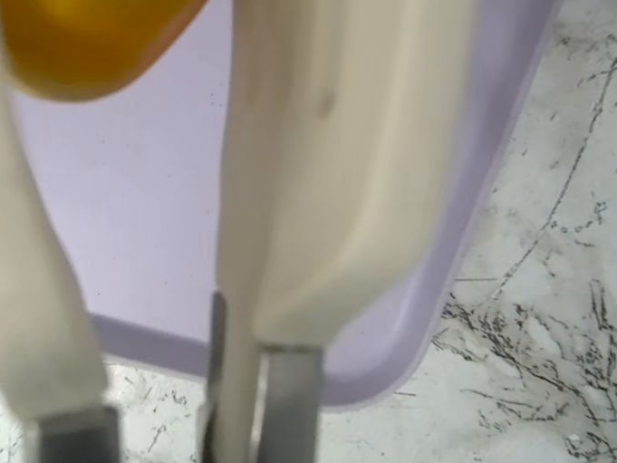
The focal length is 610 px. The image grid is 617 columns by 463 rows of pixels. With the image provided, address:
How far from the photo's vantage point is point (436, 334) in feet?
0.855

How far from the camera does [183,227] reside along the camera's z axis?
221 millimetres

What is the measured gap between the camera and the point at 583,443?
29.1cm

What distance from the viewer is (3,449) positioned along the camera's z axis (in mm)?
238

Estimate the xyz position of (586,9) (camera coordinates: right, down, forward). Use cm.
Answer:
(9.2, -7.3, 23.1)

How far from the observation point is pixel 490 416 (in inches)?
10.96

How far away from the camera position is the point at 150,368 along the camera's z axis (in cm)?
23.8

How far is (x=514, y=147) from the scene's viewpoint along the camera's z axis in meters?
0.241

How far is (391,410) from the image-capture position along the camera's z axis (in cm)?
26.8

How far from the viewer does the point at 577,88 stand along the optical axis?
0.240 metres
